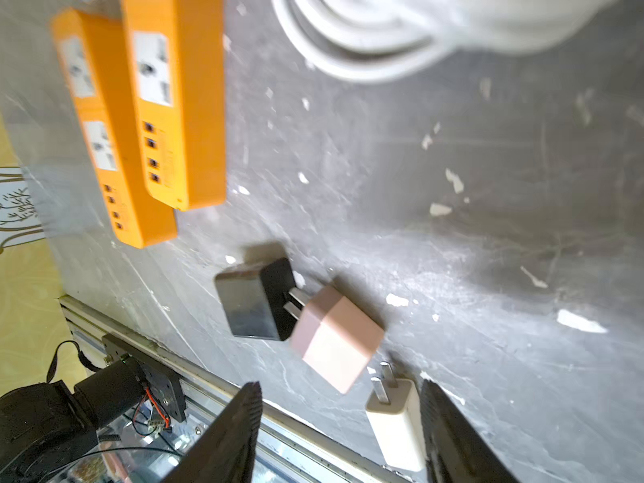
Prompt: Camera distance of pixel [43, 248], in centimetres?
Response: 53.6 cm

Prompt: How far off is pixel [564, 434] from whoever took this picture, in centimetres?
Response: 12.3 cm

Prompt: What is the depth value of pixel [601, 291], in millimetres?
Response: 101 mm

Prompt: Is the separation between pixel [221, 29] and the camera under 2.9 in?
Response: Nope

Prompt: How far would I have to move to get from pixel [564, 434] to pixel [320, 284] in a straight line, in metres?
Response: 0.140 m

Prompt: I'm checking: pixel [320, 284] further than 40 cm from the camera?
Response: Nope

